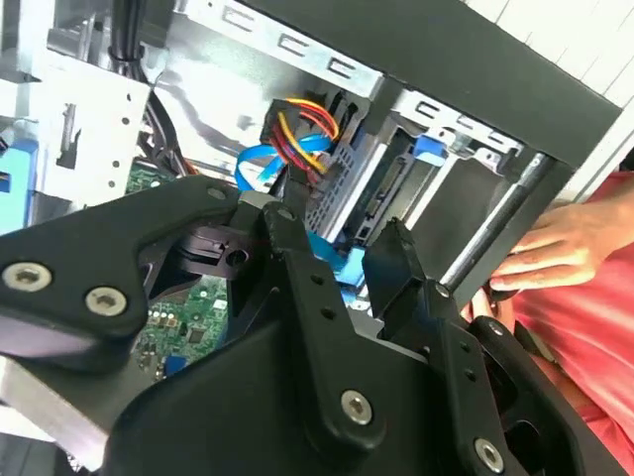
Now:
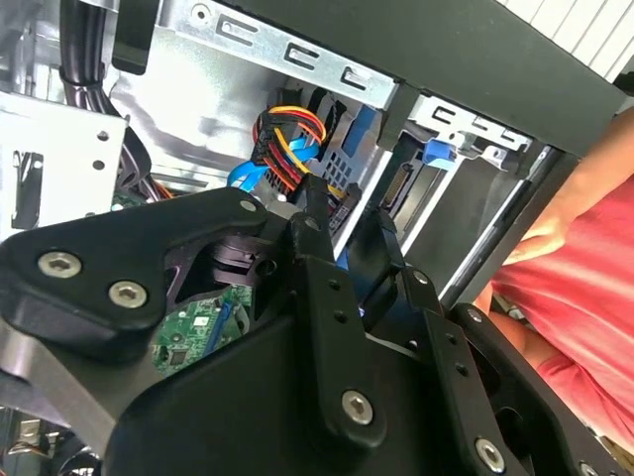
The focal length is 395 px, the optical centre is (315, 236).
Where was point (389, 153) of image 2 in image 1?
[384, 145]
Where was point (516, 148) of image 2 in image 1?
[506, 151]
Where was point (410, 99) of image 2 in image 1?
[394, 92]
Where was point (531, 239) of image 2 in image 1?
[557, 267]
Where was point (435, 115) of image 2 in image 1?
[418, 109]
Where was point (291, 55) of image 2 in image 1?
[283, 43]
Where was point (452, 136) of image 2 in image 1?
[442, 133]
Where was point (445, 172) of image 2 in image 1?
[438, 168]
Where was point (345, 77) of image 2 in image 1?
[331, 66]
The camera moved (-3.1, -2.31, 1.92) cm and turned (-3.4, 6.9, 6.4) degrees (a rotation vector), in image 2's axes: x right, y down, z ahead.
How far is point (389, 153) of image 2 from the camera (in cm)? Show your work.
Same point in image 1: (384, 145)
Lens distortion: small
Corrected for the turn = (384, 145) rotated by (3.4, -6.9, -6.4) degrees = (325, 117)
Parallax in x = 325 - 389 = -64 px
Pixels from centre = 325 - 315 = 10 px
Depth = (focal length * move right - pixels from centre * move ahead) / parallax = (395 * (-3.1) - 10 * 1.92) / (-64) = (-1224.5 - 19.2) / (-64) = -1243.7 / (-64) = 19.4 cm
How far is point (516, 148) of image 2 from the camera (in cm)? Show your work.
Same point in image 1: (506, 151)
Lens distortion: small
Corrected for the turn = (506, 151) rotated by (3.4, -6.9, -6.4) degrees = (441, 113)
Parallax in x = 441 - 516 = -75 px
Pixels from centre = 441 - 315 = 126 px
Depth = (focal length * move right - pixels from centre * move ahead) / parallax = (395 * (-3.1) - 126 * 1.92) / (-75) = (-1224.5 - 241.92) / (-75) = -1466.42 / (-75) = 19.6 cm
